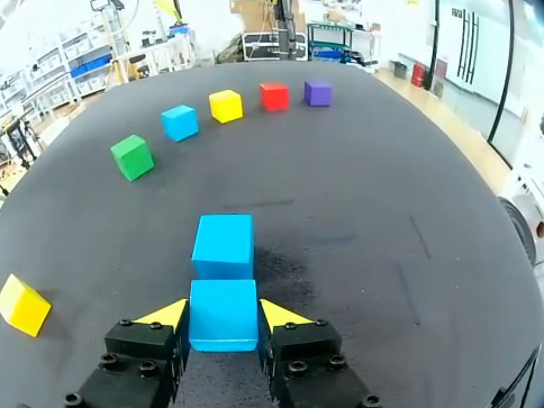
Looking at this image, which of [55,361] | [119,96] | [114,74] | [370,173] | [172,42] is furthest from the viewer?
[114,74]

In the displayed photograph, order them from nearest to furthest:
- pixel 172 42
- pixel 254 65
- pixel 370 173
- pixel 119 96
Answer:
pixel 370 173, pixel 119 96, pixel 254 65, pixel 172 42

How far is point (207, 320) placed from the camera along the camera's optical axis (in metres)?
0.089

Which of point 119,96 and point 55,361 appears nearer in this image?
point 55,361

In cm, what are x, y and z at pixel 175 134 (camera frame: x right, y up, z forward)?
(-10.4, 7.9, 24.0)

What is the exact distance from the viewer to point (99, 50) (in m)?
2.725

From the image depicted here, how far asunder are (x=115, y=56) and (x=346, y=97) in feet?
14.312

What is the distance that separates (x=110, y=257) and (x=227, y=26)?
4.167 m

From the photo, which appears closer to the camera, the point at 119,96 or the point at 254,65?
the point at 119,96

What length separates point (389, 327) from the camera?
114mm

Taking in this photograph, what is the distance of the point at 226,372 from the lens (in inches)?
3.81

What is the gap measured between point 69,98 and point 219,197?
509.9 centimetres

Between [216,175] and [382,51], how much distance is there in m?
5.111

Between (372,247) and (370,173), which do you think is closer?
(372,247)

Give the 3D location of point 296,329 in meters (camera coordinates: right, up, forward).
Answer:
(0.010, -0.043, 0.073)

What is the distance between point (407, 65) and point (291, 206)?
17.213 feet

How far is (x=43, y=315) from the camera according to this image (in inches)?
3.61

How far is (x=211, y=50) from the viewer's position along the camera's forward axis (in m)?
3.267

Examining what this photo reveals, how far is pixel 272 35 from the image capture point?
285.8 centimetres

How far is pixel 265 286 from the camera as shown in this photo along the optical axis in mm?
134

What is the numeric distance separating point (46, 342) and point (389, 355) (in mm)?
219

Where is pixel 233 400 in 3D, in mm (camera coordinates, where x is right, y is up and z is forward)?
(-14, -96, 86)

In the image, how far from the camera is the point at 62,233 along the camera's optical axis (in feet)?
0.493
